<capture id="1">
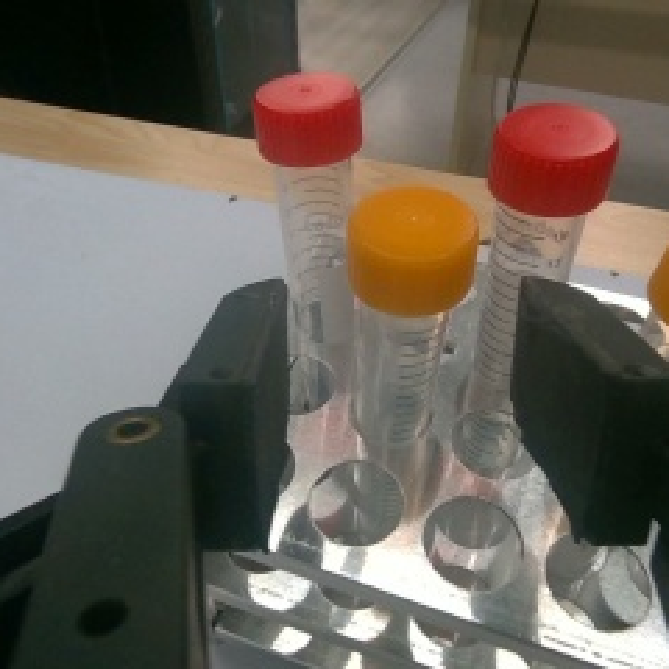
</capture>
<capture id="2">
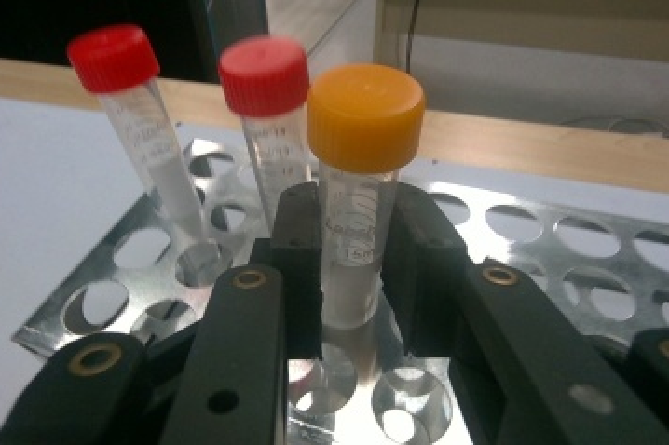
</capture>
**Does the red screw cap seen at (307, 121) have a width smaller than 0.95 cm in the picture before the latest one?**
No.

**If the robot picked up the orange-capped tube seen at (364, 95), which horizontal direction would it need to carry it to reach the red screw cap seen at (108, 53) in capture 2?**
Left.

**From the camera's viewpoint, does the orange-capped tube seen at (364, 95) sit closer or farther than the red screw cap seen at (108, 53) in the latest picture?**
Closer.

